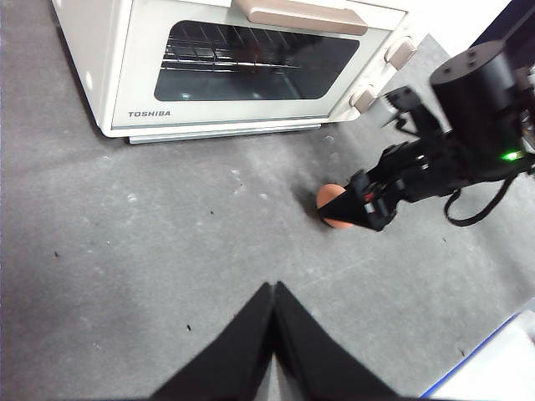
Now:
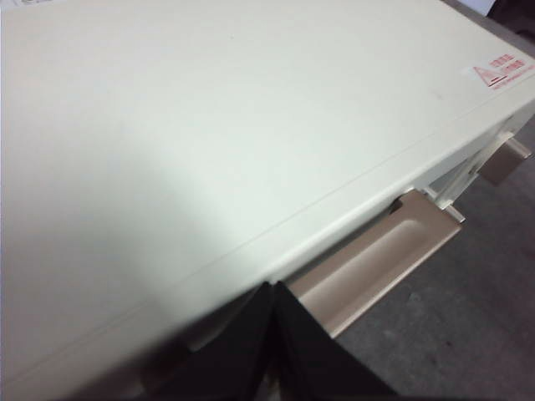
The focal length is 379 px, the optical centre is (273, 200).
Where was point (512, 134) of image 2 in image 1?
[408, 37]
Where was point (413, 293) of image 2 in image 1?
[336, 154]
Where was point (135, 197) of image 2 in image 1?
out of view
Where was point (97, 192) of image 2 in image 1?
out of view
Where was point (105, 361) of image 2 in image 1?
out of view
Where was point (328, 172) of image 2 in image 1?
out of view
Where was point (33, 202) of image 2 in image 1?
out of view
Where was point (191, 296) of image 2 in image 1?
out of view
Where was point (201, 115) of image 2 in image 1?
out of view
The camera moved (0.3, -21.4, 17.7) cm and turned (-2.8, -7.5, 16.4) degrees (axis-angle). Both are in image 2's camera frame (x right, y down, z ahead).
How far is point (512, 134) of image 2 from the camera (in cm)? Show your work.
Match in image 1: (408, 37)
Lens distortion: small
Corrected for the turn = (408, 37) rotated by (2.8, 7.5, -16.4) degrees = (411, -36)
Parallax in y = -36 - 134 = -170 px
Pixels from centre = -36 - 200 = -236 px
Depth = (focal length · move down - pixels from centre · move ahead) / parallax = (379 · (-21.4) - (-236) · 17.7) / (-170) = (-8110.6 - (-4177.2)) / (-170) = -3933.4 / (-170) = 23.1 cm
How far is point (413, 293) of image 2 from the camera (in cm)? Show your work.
Match in image 1: (336, 154)
Lens distortion: small
Corrected for the turn = (336, 154) rotated by (2.8, 7.5, -16.4) degrees = (369, 110)
Parallax in y = 110 - 293 = -183 px
Pixels from centre = 110 - 200 = -90 px
Depth = (focal length · move down - pixels from centre · move ahead) / parallax = (379 · (-21.4) - (-90) · 17.7) / (-183) = (-8110.6 - (-1593)) / (-183) = -6517.6 / (-183) = 35.6 cm
